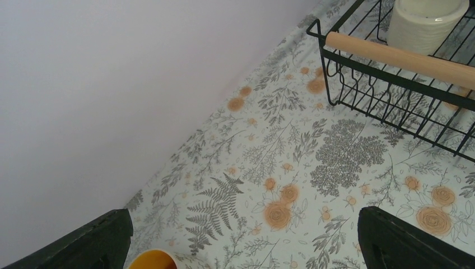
- Suppose the picture is spun 180°: on which side of the mug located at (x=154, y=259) does the handle land, left or right? Return JSON.
- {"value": "left"}
- Looking through the back of a transparency of this image, is the mug on the right or left of the handle? Return JSON.
- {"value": "right"}
- Turn the image upside down: which of the handle or the mug would now appear higher? Return JSON.
- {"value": "the mug"}
- Suppose the wrist-camera picture is spun 180 degrees. Of the mug or the handle, which ends up closer to the image's bottom? Return JSON.
- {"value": "the handle"}
